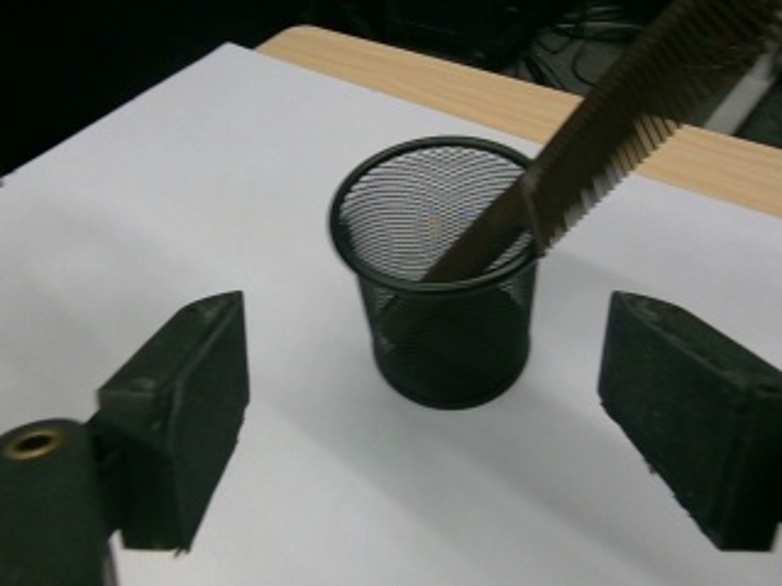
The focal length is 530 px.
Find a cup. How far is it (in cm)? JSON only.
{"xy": [450, 347], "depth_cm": 22.0}
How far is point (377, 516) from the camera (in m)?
0.233
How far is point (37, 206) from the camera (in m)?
0.410
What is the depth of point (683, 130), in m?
0.399
